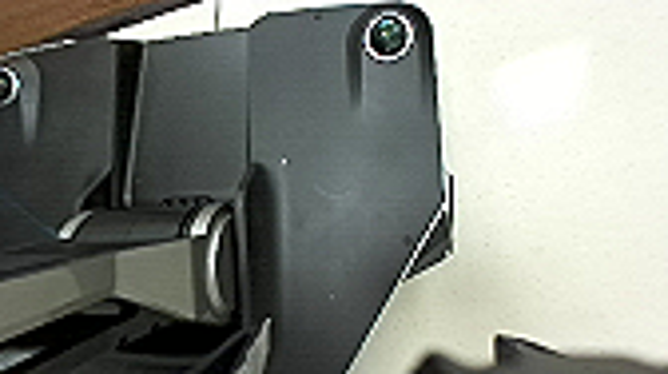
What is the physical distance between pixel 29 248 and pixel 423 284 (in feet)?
1.89

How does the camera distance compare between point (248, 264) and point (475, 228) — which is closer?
point (248, 264)

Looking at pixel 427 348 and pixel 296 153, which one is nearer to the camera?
pixel 296 153

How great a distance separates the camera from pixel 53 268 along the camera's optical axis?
0.20 meters

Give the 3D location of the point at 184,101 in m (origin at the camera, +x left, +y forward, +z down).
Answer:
(0.203, 0.492, -0.117)

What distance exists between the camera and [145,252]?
278mm

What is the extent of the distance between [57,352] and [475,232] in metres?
0.59

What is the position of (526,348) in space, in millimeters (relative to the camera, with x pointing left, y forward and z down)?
(-65, 120, 54)

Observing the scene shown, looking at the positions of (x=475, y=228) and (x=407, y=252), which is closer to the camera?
(x=407, y=252)

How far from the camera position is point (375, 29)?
40.6 cm

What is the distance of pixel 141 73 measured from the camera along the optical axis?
51.0 centimetres

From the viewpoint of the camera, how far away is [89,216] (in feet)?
1.24

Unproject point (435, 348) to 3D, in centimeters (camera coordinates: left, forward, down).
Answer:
(-19.5, 68.6, 30.9)

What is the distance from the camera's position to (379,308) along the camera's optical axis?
38.4 cm

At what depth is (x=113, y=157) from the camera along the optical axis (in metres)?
0.47

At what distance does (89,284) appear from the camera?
0.23 m

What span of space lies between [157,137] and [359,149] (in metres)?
0.28

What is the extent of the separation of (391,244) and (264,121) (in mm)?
207

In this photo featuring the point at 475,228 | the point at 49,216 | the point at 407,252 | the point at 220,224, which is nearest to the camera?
the point at 220,224

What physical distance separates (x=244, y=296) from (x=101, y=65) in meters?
0.37

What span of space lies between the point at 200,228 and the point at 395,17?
0.31 m

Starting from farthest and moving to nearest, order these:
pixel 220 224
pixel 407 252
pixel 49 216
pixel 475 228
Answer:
1. pixel 475 228
2. pixel 49 216
3. pixel 407 252
4. pixel 220 224

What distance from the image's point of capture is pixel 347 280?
1.285 ft
